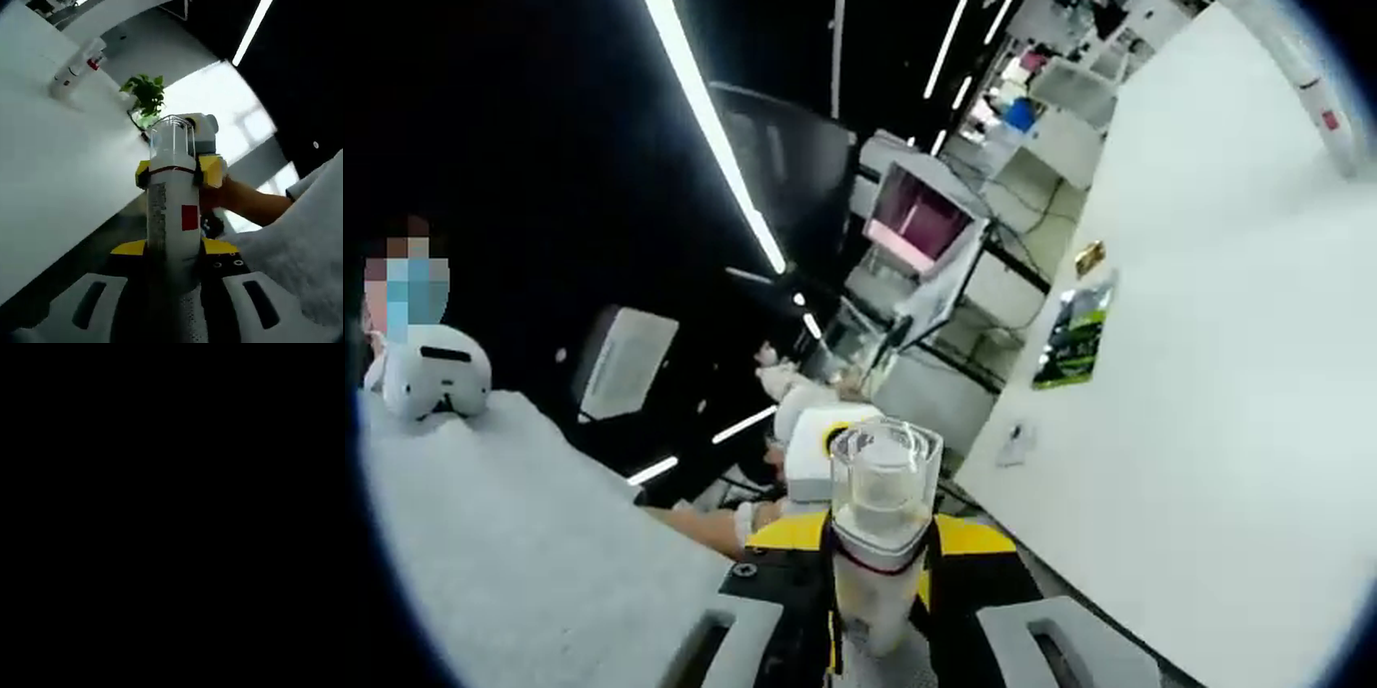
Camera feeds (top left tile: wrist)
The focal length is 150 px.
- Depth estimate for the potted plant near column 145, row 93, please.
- 1078mm
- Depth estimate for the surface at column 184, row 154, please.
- 103mm
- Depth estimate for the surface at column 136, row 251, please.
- 86mm
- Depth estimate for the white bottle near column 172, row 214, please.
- 91mm
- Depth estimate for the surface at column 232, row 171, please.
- 2505mm
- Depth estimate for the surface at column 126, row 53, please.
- 2261mm
